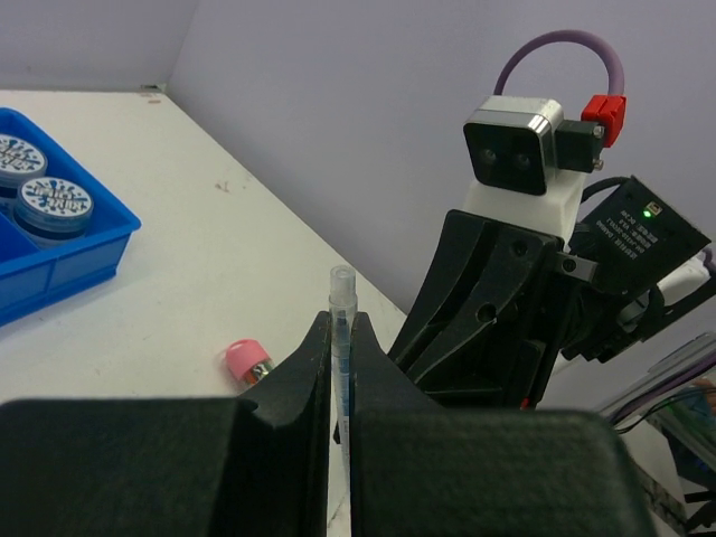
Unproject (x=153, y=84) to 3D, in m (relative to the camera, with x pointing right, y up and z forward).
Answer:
(-0.420, 0.373, 0.859)

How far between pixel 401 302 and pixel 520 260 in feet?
2.110

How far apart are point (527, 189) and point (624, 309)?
0.152 m

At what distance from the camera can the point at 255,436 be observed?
0.041 meters

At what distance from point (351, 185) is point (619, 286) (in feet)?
1.970

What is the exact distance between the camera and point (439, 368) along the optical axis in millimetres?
187

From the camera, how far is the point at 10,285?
36.4 cm

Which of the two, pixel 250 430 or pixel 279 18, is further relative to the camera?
pixel 279 18

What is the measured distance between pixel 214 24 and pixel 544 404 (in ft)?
3.067

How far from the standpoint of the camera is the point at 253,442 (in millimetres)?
40

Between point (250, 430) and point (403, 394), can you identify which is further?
point (403, 394)

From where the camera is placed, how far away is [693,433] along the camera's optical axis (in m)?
1.120

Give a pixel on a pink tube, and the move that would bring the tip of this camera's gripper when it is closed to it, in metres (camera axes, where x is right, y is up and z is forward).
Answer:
[248,360], offset (-0.119, -0.073, 0.330)

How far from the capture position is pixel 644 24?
0.564 metres

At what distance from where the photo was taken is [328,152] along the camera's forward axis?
798 mm

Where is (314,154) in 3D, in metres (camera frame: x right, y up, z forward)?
(-0.093, 0.218, 0.811)

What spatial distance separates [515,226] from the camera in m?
0.211
